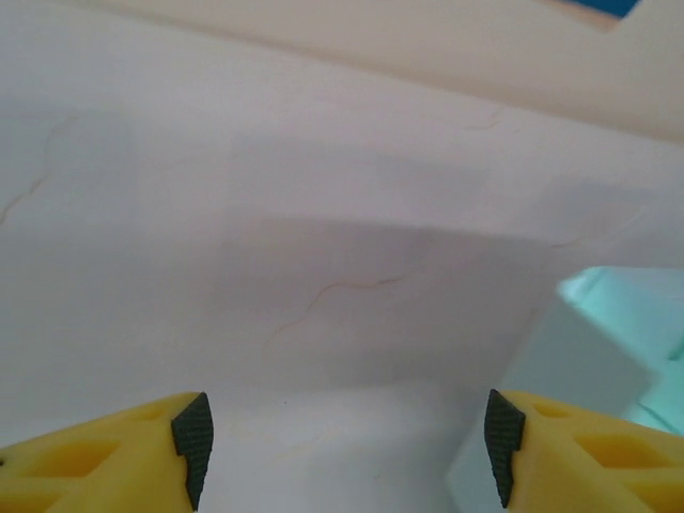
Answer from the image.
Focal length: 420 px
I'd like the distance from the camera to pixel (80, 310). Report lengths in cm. The estimated depth of pixel (80, 310) from the camera is 24.8 centimetres.
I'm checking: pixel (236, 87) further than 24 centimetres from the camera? Yes
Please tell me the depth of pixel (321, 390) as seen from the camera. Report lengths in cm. The depth of pixel (321, 390) is 26.7 centimetres.
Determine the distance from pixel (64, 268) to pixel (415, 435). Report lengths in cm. The actual distance between pixel (64, 268) and pixel (415, 435) is close to 24.4 centimetres.
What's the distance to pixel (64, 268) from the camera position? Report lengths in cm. Pixel (64, 268) lies at roughly 25.8 centimetres from the camera.
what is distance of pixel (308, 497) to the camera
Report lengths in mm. From where the picture was taken, pixel (308, 497) is about 231 millimetres away.
